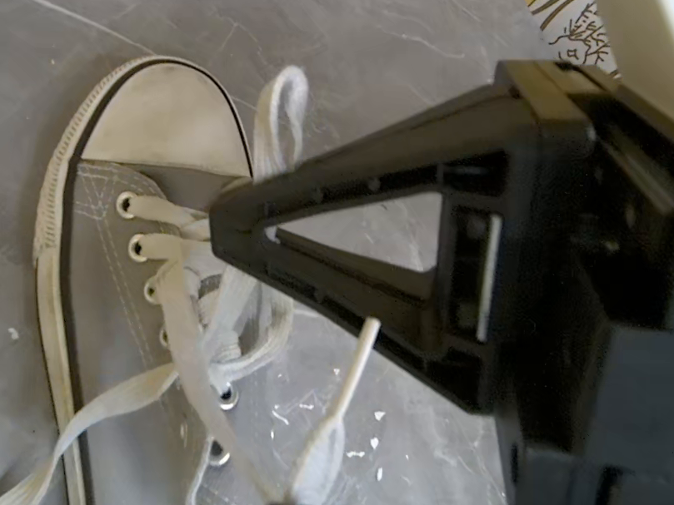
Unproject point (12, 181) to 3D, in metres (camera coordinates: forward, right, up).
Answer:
(0.214, -0.133, 0.027)

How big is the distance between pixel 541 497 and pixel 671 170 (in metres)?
0.059

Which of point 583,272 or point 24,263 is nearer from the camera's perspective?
point 583,272

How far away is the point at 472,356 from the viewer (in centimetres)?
13.0

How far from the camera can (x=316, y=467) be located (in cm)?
10.6

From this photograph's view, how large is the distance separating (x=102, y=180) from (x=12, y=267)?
0.154 ft

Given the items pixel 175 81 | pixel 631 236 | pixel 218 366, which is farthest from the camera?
pixel 175 81

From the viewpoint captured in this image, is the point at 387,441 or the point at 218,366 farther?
the point at 387,441

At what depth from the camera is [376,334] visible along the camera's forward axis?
141 millimetres

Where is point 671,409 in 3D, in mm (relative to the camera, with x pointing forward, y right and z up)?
(96, 52, -23)

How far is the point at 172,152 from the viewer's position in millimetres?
224

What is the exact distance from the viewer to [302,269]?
14.3cm

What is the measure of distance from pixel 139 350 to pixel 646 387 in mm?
176

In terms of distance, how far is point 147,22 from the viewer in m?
0.273

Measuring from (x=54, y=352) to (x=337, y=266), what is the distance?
0.123m

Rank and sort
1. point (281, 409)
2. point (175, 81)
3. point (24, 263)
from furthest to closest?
1. point (281, 409)
2. point (175, 81)
3. point (24, 263)

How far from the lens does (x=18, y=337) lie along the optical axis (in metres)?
0.201

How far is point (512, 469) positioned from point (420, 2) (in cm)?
37.4

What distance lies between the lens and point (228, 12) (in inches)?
12.08

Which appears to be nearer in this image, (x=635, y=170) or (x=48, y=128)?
(x=635, y=170)

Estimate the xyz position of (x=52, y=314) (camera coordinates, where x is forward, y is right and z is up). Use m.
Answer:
(0.203, -0.108, -0.022)

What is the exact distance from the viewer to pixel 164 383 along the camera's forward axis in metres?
0.201

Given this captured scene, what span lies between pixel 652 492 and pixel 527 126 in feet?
0.205
